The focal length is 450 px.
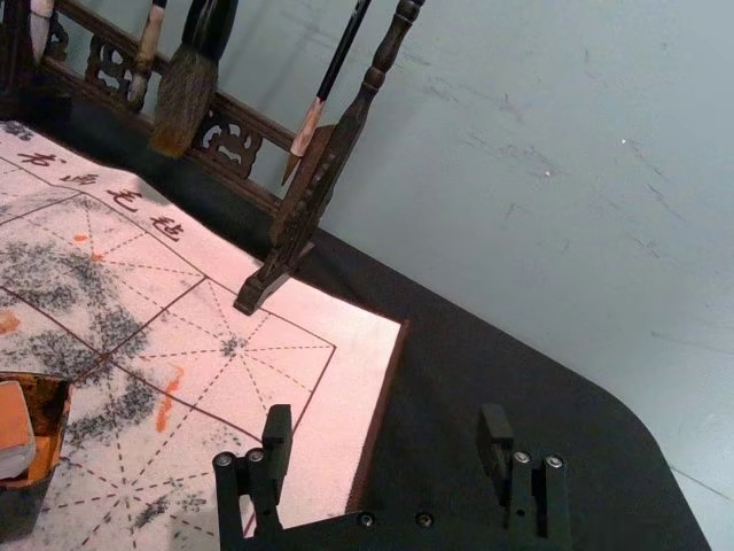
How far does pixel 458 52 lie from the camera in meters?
0.371

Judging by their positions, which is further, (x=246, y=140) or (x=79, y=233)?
(x=246, y=140)

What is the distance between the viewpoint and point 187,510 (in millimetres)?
186

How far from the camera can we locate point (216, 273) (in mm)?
314

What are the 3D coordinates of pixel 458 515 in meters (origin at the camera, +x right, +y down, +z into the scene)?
(0.052, 0.132, 0.247)

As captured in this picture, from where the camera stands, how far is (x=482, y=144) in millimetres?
397

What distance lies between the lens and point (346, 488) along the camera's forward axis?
228 millimetres

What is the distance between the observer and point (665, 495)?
1.178 feet

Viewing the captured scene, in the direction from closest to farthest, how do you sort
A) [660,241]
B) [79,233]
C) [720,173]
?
[79,233] < [720,173] < [660,241]

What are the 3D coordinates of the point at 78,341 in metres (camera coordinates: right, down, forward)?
(-0.140, 0.032, 0.220)

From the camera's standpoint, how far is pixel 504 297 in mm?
449

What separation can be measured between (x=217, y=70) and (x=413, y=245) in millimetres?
236

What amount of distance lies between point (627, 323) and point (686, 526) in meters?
0.173

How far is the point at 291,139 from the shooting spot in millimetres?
294

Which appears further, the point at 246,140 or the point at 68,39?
the point at 68,39

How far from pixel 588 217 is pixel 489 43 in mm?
174

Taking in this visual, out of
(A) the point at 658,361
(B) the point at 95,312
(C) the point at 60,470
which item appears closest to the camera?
(C) the point at 60,470

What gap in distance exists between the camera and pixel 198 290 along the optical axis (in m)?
0.291

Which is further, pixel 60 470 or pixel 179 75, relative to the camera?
pixel 179 75

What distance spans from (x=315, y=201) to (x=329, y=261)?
111mm

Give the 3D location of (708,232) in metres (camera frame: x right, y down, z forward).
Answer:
(0.300, -0.038, 0.389)

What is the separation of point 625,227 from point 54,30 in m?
0.493

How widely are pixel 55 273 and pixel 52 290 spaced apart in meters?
0.013
